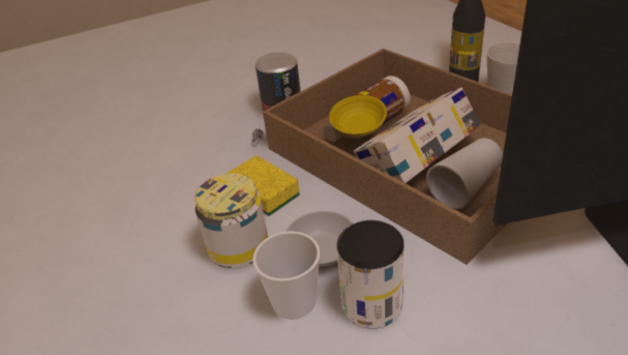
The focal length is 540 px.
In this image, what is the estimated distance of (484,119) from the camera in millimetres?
929

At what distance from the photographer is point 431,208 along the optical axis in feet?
2.264

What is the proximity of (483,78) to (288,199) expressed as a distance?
1.678 ft

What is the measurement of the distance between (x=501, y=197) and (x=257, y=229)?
306mm

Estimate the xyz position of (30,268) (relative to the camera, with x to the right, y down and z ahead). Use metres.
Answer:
(-0.378, 0.121, 0.765)

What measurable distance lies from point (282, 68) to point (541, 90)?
1.670ft

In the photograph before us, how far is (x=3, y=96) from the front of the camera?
3.810 feet

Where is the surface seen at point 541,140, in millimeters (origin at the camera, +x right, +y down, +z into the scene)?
(238, -39, 550)

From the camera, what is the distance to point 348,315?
2.092 ft

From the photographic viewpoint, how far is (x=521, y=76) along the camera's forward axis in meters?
0.497

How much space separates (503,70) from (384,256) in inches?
19.82

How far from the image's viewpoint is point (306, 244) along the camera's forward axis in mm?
651

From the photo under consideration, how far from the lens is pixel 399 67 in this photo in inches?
40.23

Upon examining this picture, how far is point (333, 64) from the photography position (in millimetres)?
1163

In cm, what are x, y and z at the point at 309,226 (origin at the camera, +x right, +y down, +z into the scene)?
(-0.5, 6.7, 75.7)

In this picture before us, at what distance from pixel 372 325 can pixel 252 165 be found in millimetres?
335

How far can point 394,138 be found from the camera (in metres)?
0.763
